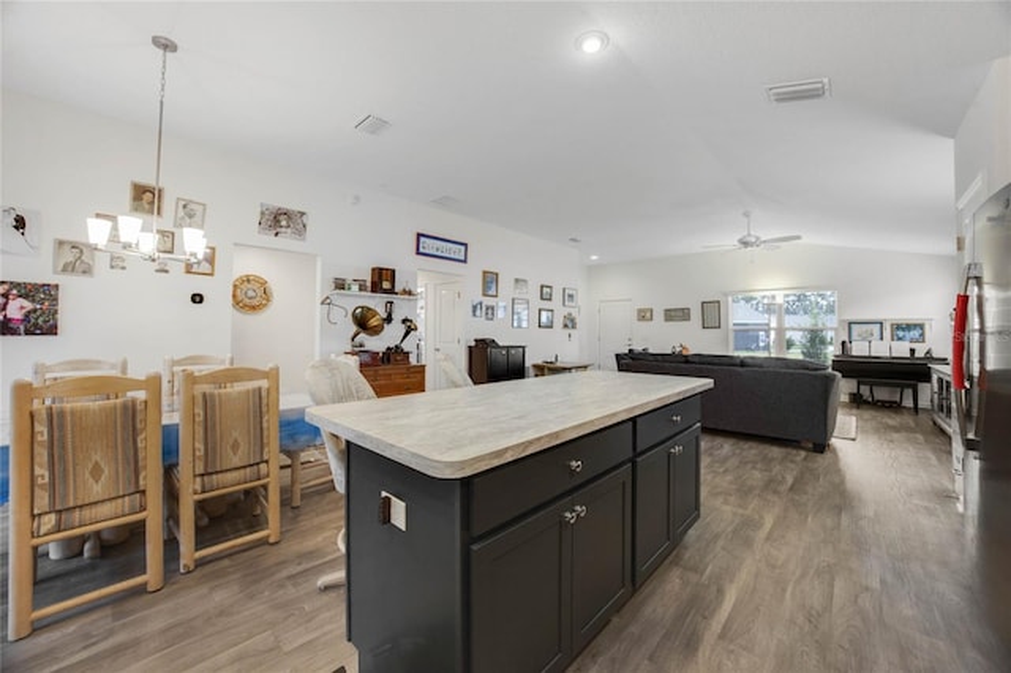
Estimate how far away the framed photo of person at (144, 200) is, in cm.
350.4
